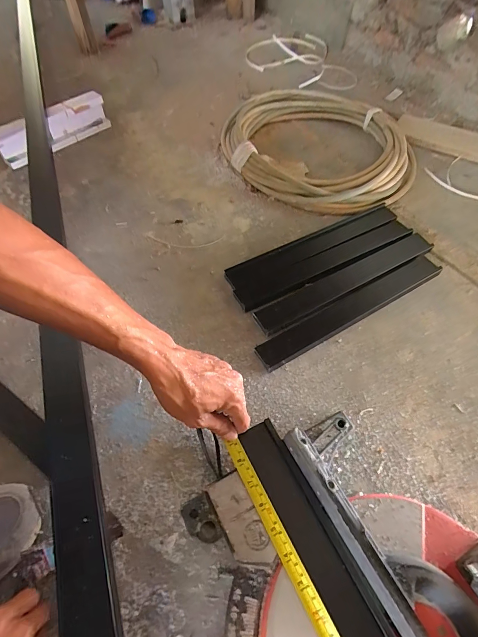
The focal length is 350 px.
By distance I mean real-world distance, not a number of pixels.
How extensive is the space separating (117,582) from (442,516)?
14.84 inches

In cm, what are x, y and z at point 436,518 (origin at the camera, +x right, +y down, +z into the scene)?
(21.6, 21.9, 37.7)

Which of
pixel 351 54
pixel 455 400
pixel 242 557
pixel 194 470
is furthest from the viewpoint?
pixel 351 54

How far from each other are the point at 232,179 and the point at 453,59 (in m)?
0.637

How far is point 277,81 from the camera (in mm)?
1024

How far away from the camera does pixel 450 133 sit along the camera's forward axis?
0.857 meters

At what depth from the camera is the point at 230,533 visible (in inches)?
14.47

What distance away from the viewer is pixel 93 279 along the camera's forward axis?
0.298 metres

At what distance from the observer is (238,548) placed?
36.2 centimetres

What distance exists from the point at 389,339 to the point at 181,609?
471 millimetres

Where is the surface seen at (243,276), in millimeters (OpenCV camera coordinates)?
(7, -76, 630)

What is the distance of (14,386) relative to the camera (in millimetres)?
524

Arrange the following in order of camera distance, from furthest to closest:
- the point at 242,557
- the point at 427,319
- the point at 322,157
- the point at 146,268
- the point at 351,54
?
the point at 351,54, the point at 322,157, the point at 146,268, the point at 427,319, the point at 242,557

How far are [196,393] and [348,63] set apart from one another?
1169 millimetres

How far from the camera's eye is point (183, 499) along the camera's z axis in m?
0.449

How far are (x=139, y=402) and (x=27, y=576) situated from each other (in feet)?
0.740

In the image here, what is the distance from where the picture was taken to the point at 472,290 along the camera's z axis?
2.056 feet

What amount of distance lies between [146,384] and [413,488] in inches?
15.75

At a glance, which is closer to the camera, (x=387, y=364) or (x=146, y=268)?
(x=387, y=364)

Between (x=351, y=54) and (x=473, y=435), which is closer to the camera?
(x=473, y=435)

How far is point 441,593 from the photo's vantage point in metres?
0.331

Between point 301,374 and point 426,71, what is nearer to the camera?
point 301,374

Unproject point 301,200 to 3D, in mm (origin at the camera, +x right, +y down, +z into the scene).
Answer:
(128, -241, 707)
